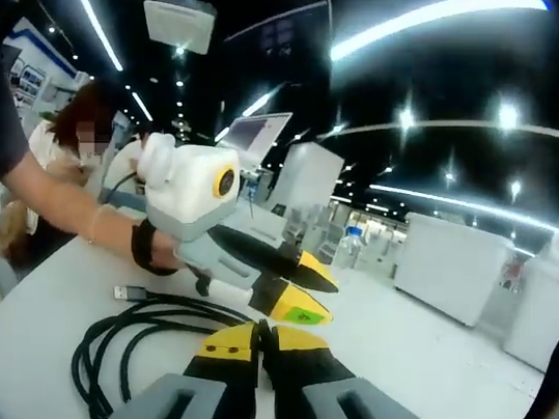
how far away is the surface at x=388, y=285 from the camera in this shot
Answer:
roughly 69.6 centimetres
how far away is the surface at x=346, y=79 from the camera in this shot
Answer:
roughly 270.5 centimetres
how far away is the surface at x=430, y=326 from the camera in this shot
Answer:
roughly 36.6 centimetres
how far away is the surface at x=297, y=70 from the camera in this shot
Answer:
roughly 64.9 centimetres
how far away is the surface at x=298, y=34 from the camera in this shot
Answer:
roughly 58.9 centimetres
